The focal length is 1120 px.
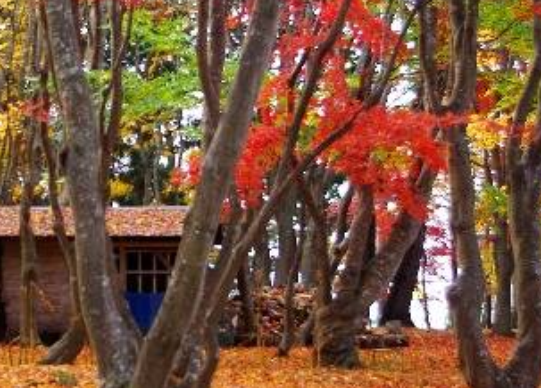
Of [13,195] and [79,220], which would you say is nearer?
[79,220]

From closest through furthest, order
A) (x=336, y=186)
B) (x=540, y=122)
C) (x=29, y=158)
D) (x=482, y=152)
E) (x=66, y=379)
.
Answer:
(x=540, y=122)
(x=66, y=379)
(x=29, y=158)
(x=482, y=152)
(x=336, y=186)

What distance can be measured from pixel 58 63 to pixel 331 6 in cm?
447

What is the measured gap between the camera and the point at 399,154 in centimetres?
1450

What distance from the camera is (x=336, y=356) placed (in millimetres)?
16522

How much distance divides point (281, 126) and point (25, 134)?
28.6ft

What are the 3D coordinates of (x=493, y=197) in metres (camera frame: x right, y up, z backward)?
(3.62, -0.05, -19.00)

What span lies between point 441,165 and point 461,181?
578 mm

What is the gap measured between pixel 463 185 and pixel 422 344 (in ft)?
43.0

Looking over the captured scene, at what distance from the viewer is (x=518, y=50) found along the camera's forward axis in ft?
51.4

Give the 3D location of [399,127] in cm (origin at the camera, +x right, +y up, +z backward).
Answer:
(99, 52, -895)

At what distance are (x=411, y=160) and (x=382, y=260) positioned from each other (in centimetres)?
244

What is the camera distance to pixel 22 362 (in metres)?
15.5

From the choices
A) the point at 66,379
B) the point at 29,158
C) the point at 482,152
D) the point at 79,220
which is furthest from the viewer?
the point at 482,152

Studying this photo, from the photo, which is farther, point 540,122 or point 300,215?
point 300,215

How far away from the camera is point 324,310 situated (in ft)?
54.7

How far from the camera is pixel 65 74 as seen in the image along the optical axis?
601cm

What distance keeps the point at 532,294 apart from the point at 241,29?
1214cm

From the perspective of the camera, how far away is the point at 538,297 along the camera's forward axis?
10.1m

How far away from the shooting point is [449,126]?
984cm

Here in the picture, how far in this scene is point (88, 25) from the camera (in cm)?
1442

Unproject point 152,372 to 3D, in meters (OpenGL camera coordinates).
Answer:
(-0.60, -0.91, -5.65)
